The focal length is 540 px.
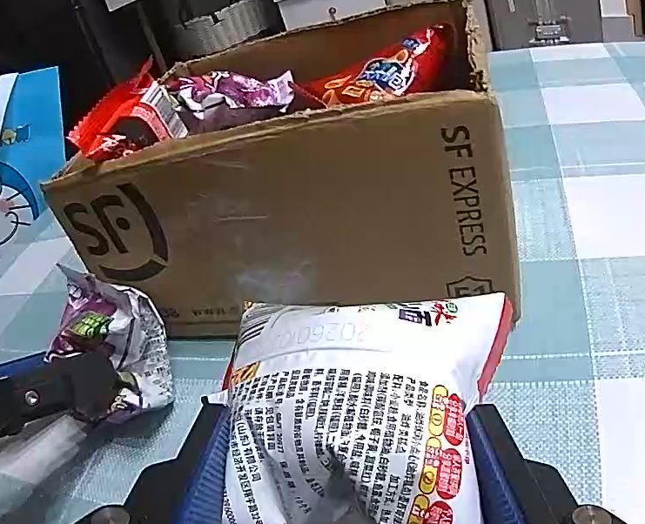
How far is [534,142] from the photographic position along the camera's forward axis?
0.362 m

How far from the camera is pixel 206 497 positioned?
0.088 m

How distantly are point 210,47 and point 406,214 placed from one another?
1.945 meters

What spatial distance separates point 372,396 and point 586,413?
0.421 feet

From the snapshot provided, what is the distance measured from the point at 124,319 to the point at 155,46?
216.4 cm

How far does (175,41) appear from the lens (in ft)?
6.627

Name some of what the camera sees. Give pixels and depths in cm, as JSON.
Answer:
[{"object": "white packet", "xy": [367, 407], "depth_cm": 10.1}]

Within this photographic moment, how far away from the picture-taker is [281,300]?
0.253m

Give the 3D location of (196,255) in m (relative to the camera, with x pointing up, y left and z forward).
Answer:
(0.003, 0.059, 0.245)

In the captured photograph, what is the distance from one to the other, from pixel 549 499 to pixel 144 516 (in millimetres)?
65

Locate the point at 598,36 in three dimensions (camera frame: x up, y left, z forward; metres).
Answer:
(0.768, -0.910, 1.504)

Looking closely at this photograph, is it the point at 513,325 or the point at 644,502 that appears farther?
the point at 513,325

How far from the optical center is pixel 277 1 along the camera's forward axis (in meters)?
1.762

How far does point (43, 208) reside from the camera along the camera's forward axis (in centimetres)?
61.8

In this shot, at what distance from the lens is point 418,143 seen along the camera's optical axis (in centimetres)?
18.2

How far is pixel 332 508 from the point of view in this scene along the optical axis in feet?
0.335

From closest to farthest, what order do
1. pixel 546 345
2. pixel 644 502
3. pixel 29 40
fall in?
1. pixel 644 502
2. pixel 546 345
3. pixel 29 40

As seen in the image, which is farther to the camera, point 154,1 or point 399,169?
point 154,1
